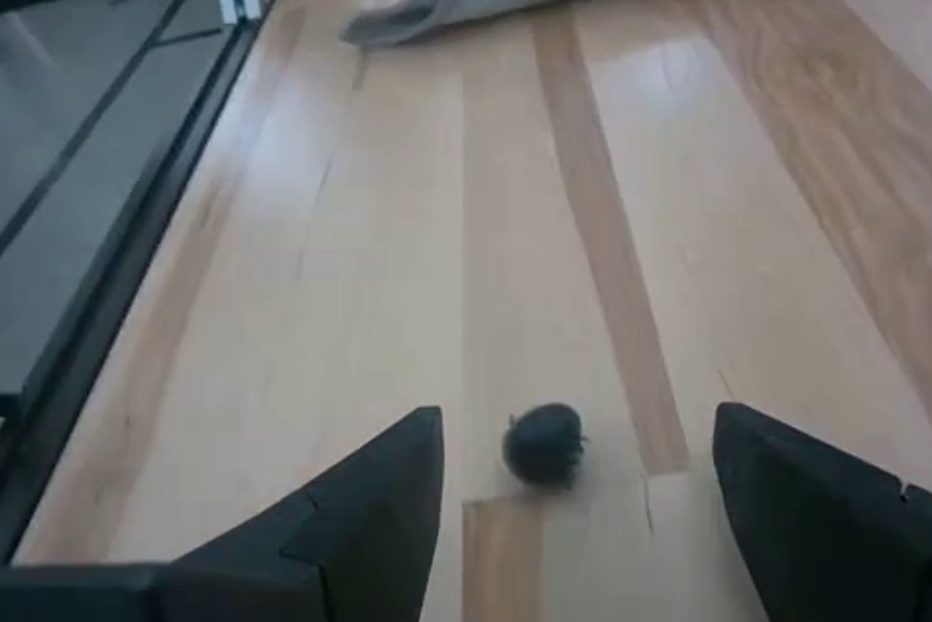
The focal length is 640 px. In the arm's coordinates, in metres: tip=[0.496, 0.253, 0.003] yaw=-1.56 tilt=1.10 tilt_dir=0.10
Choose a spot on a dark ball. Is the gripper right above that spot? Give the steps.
Dark ball: at (545, 439)
Going straight down, the gripper lands at: (586, 456)
Gap right in the picture ≈ -0.007 m
Gap up in the picture ≈ 0.002 m
Picture right, in the arm's axes = (cos(yaw), sin(yaw)) = (cos(-1.56), sin(-1.56)) = (0.011, -1.000)
Picture up, in the arm's axes = (-sin(yaw), cos(yaw)) = (1.000, 0.011)
Move = gap right × picture right + gap up × picture up = -0.007 × (0.011, -1.000) + 0.002 × (1.000, 0.011) = (0.002, 0.007) m
New position = tip + move = (0.496, 0.253) + (0.002, 0.007) = (0.498, 0.260) m
Distance to move = √(0.002² + 0.007²) = 0.007 m
Lined up (within 0.02 m)? 0.007 < 0.02, so yes
